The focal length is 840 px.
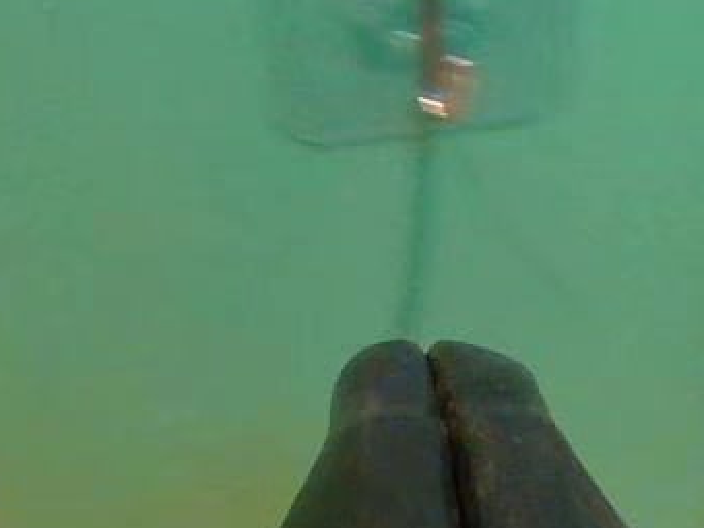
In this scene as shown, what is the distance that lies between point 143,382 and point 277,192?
4.6cm

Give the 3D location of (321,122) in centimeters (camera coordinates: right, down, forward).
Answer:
(-0.5, -2.4, 14.6)

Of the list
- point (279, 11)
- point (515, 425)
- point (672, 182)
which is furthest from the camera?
point (672, 182)

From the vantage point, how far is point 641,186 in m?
0.16

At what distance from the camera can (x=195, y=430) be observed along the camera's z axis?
16.8cm

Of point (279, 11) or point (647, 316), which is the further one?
point (647, 316)

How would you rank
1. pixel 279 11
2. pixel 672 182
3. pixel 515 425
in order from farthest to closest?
pixel 672 182 > pixel 279 11 > pixel 515 425

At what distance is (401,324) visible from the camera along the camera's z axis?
16.5cm

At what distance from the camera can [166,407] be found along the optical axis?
0.17 meters

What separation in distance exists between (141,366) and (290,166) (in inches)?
1.91

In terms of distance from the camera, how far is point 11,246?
14.7cm

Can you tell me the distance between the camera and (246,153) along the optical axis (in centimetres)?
14.6

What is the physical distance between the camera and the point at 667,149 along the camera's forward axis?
16.0 cm

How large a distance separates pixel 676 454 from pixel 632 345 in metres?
0.04

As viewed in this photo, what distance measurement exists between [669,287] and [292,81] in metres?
0.09

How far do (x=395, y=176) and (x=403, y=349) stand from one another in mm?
62

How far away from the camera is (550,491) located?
6.8cm

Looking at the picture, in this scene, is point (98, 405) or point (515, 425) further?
point (98, 405)

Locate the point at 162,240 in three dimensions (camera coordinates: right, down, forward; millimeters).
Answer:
(-34, -4, 150)

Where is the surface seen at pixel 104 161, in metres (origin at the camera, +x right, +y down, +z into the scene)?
(-0.041, -0.017, 0.143)

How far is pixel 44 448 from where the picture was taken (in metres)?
0.17

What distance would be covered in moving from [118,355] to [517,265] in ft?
0.26

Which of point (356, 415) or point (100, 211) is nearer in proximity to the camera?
point (356, 415)
